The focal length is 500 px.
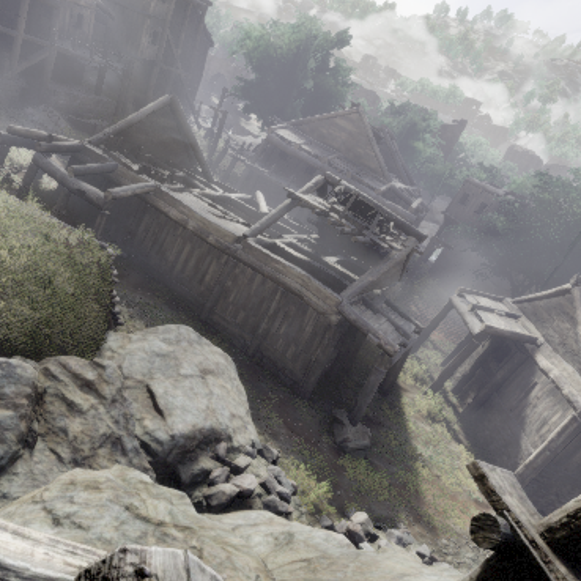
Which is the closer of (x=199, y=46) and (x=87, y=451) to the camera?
(x=87, y=451)

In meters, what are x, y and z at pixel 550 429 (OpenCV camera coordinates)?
(9.19, 5.13, 19.61)

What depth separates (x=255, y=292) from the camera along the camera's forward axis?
19123 millimetres

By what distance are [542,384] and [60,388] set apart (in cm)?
1861

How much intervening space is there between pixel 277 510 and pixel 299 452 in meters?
3.64

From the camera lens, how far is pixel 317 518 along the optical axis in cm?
1330

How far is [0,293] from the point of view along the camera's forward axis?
9989 millimetres

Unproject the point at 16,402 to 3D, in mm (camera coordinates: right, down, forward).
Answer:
(-4929, 2003, 8246)

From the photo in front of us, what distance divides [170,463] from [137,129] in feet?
61.4

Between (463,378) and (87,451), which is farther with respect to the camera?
(463,378)

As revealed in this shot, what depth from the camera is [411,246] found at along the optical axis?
68.7ft

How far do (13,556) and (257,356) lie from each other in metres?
18.0

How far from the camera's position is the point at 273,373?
61.7ft

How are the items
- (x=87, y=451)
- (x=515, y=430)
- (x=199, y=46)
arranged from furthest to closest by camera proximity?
(x=199, y=46) → (x=515, y=430) → (x=87, y=451)

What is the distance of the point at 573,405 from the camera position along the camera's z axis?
19.2 m

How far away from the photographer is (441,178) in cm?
8435

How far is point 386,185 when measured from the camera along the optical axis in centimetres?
3618

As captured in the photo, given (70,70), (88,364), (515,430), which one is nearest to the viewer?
(88,364)

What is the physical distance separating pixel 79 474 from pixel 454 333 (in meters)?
32.9

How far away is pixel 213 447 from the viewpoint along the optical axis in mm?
12637

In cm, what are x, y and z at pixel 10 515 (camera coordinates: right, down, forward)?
(-347, 279, 555)

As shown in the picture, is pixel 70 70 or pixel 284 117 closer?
pixel 70 70

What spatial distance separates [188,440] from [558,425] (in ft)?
46.4
